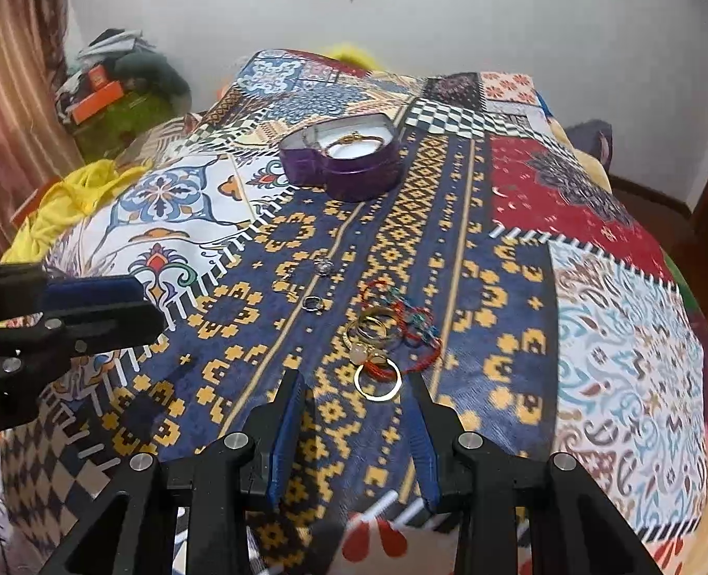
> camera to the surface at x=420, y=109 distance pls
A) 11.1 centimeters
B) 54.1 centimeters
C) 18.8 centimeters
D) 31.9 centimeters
D)
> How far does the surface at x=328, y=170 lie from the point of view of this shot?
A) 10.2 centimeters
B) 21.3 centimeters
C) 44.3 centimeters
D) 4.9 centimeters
B)
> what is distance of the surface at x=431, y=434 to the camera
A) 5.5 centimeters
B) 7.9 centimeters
B)
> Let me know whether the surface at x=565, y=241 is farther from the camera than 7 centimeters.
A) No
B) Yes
B)
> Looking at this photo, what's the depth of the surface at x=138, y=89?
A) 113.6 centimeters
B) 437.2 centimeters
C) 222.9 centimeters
A)
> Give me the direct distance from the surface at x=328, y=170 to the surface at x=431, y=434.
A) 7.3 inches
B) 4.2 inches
A)
